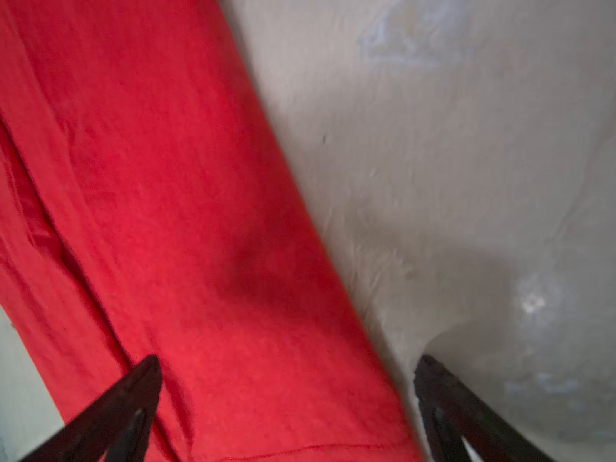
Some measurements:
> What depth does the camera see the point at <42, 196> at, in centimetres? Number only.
15.9
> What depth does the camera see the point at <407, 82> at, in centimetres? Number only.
8.5
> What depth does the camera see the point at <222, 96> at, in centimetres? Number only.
10.1
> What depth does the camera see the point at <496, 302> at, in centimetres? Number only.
8.8
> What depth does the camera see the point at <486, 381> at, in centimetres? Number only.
9.3
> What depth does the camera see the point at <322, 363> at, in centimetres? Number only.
11.2
